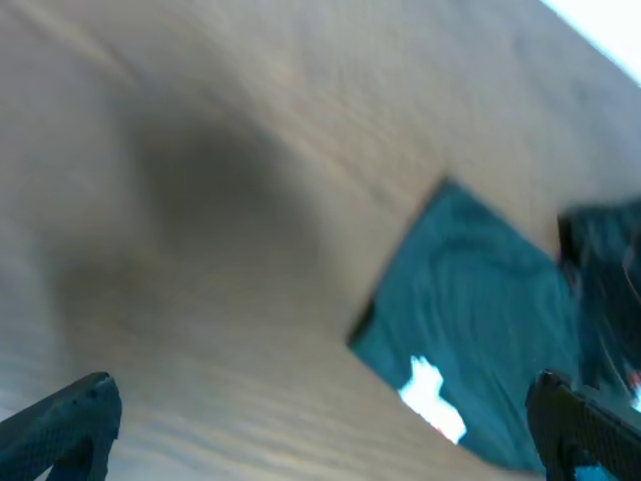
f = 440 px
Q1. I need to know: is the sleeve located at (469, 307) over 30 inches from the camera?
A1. Nope.

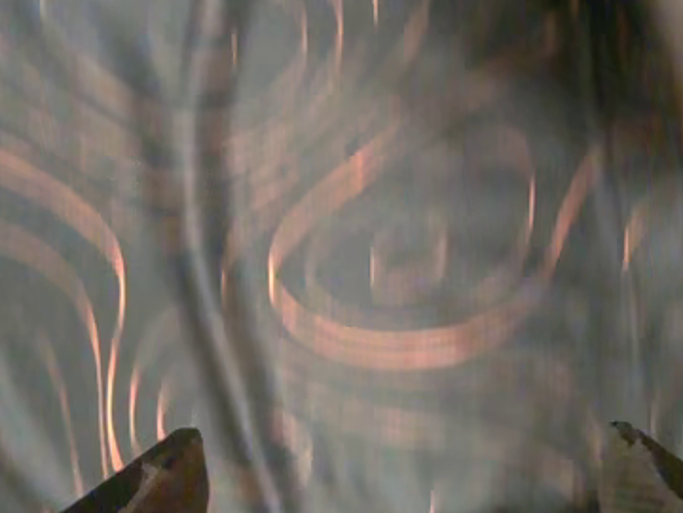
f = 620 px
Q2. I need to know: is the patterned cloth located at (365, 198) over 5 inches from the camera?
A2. Yep.

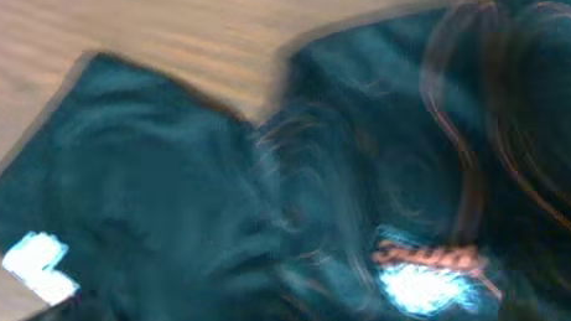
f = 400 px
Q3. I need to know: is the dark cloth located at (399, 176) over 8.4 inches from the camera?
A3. Yep.

